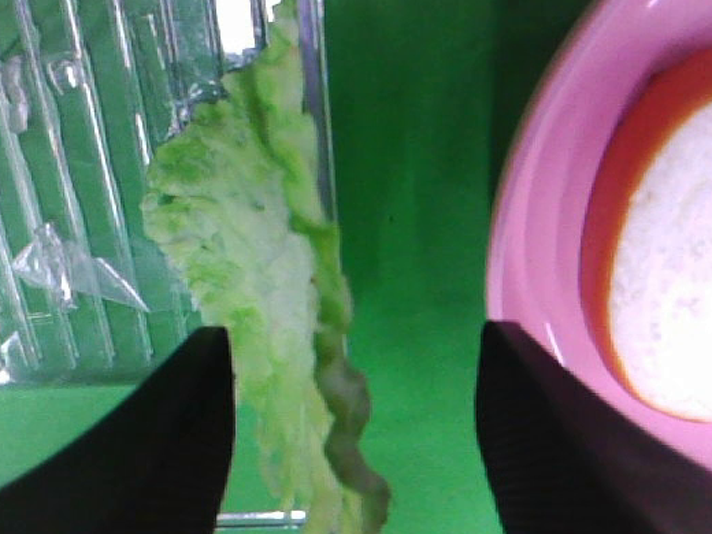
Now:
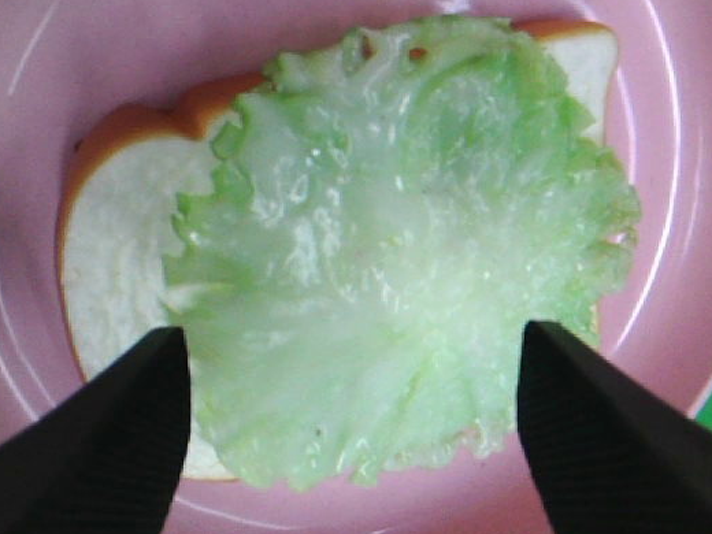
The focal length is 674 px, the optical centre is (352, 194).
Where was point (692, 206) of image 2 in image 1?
out of view
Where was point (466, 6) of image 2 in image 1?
out of view
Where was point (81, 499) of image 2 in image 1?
on the gripper
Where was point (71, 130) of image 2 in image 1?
[668, 61]
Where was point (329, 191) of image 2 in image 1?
out of view
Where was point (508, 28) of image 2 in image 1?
out of view
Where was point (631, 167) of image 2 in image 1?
out of view
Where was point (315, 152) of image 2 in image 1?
out of view
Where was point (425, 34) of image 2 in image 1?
out of view
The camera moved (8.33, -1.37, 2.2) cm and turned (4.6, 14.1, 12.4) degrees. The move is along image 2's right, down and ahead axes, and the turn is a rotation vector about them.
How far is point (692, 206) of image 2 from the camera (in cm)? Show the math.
Same point in image 1: out of view, so can't triangulate
Depth ≈ 18.9 cm
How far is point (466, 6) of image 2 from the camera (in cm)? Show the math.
Same point in image 1: out of view, so can't triangulate
Depth ≈ 15.9 cm
